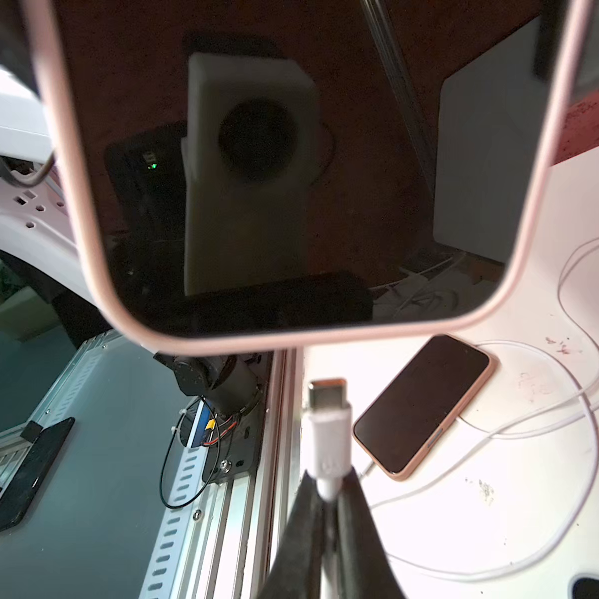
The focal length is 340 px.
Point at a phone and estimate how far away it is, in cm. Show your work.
Position in the image: (423, 400)
Endpoints: (373, 459), (467, 344)
Size in pixels = √((467 - 373)² + (459 - 344)²) = 149 px
Actual size ≈ 14.7 cm
Distance from the camera = focal length × actual size / size in pixels = 340 × 14.7 / 149 = 33.5 cm
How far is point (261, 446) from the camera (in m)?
0.40
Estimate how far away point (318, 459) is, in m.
0.08
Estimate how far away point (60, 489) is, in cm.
49.0
